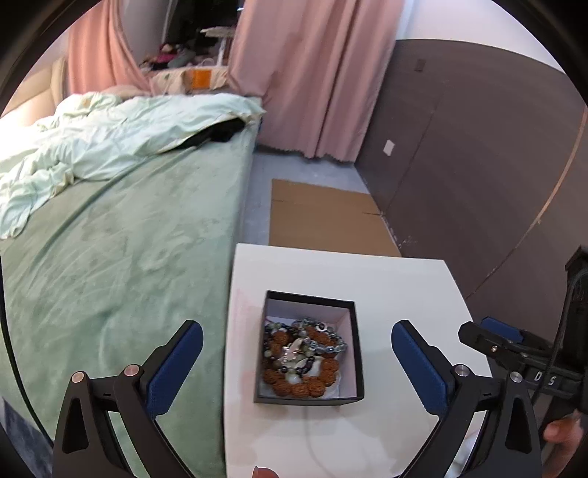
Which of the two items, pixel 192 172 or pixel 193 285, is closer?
pixel 193 285

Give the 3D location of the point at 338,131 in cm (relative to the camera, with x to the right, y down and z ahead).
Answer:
(30.7, -89.9, 144.7)

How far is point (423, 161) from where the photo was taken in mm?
926

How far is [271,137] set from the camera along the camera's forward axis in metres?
1.46

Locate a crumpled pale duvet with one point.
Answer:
(110, 139)

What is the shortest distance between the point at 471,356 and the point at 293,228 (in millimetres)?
916

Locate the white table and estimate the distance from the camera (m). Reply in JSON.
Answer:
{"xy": [386, 279], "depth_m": 0.366}

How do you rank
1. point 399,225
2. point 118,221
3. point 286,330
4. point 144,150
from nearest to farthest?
point 286,330, point 118,221, point 144,150, point 399,225

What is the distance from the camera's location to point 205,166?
20.02 inches

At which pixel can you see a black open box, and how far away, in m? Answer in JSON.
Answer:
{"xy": [358, 352], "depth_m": 0.217}

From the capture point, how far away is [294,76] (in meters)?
1.10

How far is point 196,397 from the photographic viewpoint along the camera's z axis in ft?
0.64

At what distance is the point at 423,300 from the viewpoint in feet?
1.15

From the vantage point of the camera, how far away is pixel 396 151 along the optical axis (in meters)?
1.15

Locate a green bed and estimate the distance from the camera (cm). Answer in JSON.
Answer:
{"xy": [110, 238], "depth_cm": 29.7}

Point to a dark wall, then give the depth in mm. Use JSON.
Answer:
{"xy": [477, 166], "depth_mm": 603}

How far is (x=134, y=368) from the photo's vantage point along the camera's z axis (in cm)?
6.1

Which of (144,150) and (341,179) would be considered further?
(341,179)

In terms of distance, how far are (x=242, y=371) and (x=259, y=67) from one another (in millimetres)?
1527

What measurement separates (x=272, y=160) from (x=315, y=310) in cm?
148.7

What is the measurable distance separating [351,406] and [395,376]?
7.7cm

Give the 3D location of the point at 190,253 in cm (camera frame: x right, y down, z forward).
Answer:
(-16.3, -0.4, 32.2)
